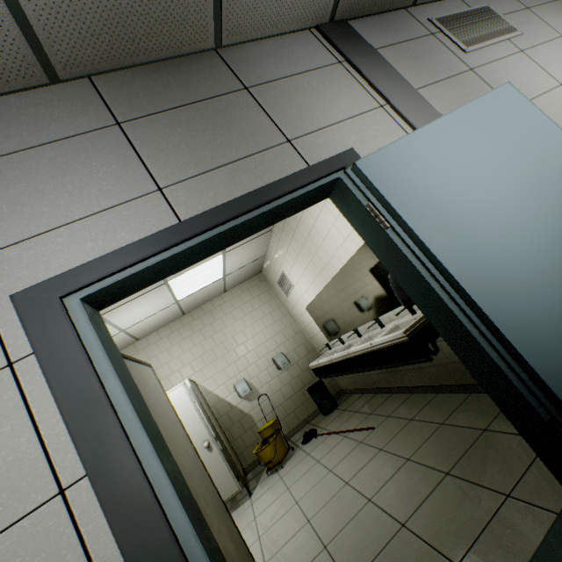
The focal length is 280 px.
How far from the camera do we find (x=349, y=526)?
7.40ft

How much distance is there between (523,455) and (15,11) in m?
3.68

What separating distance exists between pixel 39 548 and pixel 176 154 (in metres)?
1.67

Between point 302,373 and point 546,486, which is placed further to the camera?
point 302,373

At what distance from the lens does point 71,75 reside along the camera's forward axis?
1.55 meters

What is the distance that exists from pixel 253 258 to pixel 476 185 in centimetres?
436

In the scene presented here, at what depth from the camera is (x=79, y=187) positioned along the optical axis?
1354 mm

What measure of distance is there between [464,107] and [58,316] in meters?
2.55

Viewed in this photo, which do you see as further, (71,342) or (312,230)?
(312,230)

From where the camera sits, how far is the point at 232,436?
17.9 ft

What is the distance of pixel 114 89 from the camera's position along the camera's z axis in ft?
5.31

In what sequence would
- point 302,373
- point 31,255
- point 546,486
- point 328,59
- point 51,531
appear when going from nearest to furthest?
point 51,531
point 31,255
point 546,486
point 328,59
point 302,373

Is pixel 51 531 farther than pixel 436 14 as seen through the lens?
No

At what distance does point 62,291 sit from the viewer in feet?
3.76

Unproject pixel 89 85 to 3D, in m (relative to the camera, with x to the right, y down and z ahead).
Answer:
(-1.09, -1.11, 1.59)

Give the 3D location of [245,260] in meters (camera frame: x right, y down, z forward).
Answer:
(-0.69, -0.40, 5.48)

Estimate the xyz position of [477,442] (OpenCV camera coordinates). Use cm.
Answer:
(154, 127, 221)

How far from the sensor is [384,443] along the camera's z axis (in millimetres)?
3102

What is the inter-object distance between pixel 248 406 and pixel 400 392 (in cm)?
304

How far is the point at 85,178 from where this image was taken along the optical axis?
54.2 inches

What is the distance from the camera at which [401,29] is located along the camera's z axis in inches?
95.2

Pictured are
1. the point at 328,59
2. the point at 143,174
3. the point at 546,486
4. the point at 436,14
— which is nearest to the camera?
the point at 143,174

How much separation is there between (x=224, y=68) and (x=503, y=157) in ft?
6.09
